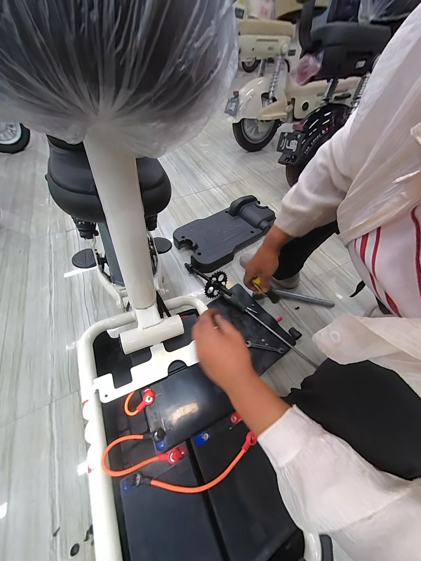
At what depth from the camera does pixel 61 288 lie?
2.612 feet

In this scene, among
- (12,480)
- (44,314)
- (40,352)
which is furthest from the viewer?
(44,314)

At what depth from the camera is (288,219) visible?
0.399 metres

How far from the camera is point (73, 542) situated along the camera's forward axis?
41.8 centimetres

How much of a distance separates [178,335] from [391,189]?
1.220 feet

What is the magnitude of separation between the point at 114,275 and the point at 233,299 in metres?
0.411

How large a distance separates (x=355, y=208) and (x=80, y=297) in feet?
2.880

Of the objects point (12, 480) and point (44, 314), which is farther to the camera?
point (44, 314)

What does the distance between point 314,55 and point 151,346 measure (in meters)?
1.187

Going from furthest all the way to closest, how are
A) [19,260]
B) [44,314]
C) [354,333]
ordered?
[19,260] > [44,314] > [354,333]

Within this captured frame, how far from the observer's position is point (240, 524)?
255 millimetres

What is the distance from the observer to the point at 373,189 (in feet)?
0.757

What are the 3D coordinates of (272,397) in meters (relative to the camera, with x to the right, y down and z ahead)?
(0.079, 0.151, 0.249)

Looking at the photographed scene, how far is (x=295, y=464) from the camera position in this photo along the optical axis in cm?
20.5

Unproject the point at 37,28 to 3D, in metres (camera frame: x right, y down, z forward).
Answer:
(-0.071, -0.104, 0.080)

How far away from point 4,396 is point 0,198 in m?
1.245

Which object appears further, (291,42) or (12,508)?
(291,42)

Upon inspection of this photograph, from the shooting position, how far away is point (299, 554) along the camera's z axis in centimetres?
24.2

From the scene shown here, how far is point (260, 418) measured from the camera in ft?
0.790

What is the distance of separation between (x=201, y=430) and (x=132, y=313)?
0.829 ft

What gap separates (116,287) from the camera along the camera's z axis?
466 millimetres

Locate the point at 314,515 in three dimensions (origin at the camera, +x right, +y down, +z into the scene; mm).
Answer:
(97, 220, 183)

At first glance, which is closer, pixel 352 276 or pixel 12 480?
pixel 12 480
